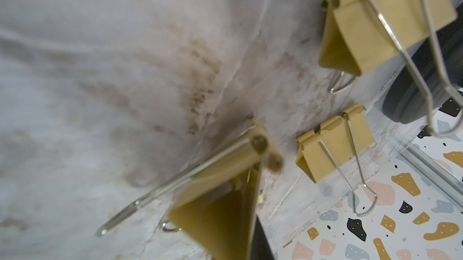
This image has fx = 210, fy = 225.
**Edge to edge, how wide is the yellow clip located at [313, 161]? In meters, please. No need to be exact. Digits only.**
0.03

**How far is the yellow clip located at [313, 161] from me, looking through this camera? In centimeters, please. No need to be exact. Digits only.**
13

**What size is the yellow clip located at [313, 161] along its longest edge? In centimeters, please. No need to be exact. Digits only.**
5

